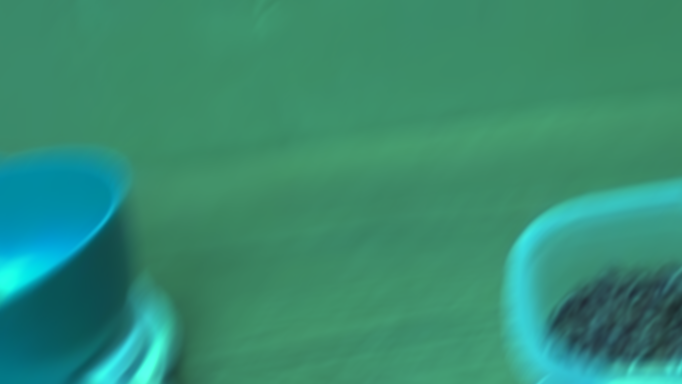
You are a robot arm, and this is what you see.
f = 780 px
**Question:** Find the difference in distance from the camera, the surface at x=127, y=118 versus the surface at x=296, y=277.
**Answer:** ~19.5cm.

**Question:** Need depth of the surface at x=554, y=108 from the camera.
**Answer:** ~60.7cm.

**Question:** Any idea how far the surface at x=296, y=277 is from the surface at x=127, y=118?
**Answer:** ~27.2cm.

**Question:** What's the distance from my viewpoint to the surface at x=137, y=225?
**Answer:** ~59.4cm.

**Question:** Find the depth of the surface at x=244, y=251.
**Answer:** ~51.9cm.

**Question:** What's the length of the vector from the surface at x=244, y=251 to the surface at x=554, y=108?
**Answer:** ~27.1cm.

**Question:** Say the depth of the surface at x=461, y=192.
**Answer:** ~52.2cm.

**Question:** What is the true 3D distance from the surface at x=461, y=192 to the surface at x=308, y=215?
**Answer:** ~10.6cm.

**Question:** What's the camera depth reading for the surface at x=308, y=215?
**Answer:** ~54.2cm.

